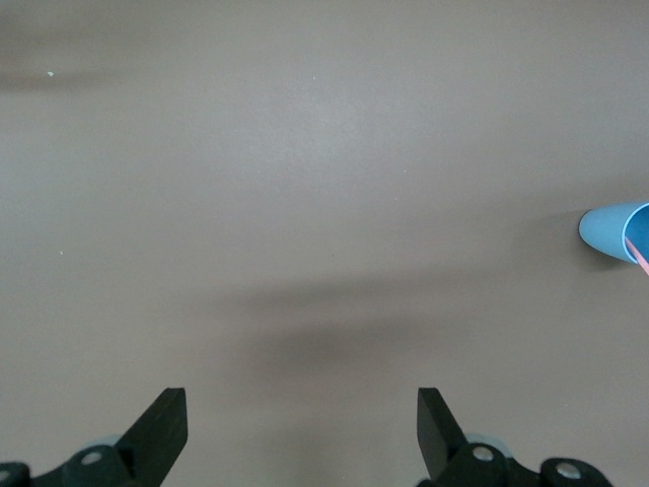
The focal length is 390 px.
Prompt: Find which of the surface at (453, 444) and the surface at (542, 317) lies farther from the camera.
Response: The surface at (542, 317).

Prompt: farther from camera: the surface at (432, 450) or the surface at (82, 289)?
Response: The surface at (82, 289).

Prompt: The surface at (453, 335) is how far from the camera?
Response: 58.6 centimeters.

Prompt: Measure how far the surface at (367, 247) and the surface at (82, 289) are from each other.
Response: 42.8 centimeters.

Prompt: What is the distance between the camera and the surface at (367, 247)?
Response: 56.8 centimeters.

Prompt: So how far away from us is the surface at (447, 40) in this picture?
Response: 52.5 centimeters.

